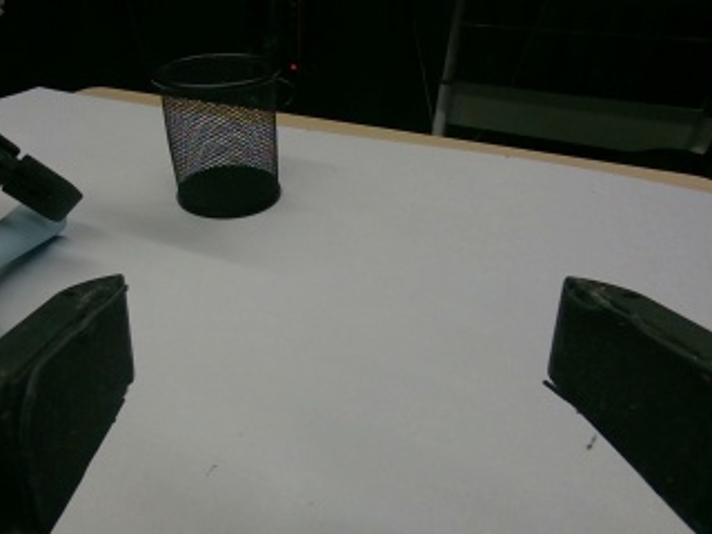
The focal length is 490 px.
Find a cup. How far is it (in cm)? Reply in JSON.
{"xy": [221, 134], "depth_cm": 32.3}
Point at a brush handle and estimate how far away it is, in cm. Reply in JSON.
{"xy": [32, 228], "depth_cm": 30.8}
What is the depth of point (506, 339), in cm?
25.6
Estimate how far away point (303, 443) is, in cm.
20.4
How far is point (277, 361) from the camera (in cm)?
24.3
